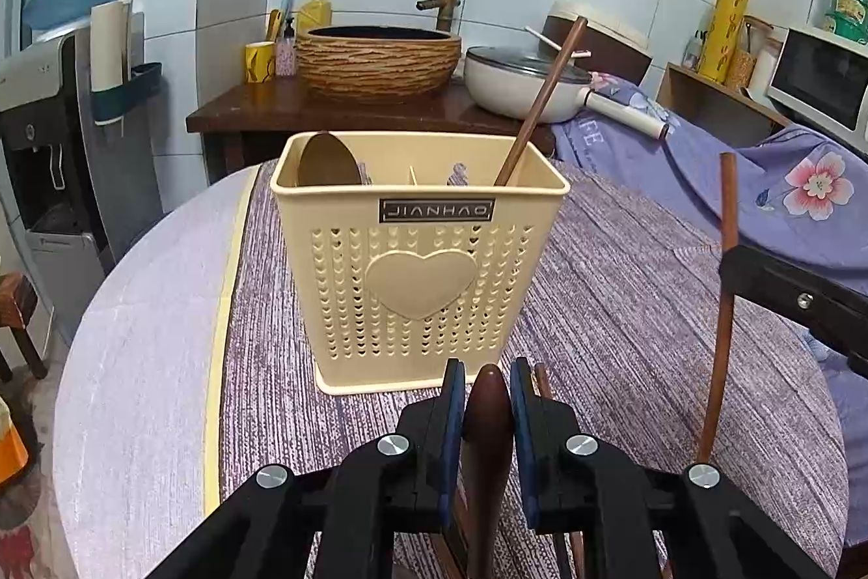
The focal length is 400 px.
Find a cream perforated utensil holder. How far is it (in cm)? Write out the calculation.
Pixel: (412, 270)
Opposite edges: (289, 263), (537, 263)
Apparent size = 537 - 289 = 248 px
Actual size ≈ 12.9 cm
Depth = focal length * actual size / apparent size = 400 * 12.9 / 248 = 20.8 cm
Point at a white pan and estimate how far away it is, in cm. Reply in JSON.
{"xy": [502, 79], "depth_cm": 72.4}
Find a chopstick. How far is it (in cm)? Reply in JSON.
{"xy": [567, 49], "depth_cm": 22.3}
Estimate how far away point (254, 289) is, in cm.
30.4
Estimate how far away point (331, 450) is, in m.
0.21
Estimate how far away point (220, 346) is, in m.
0.25
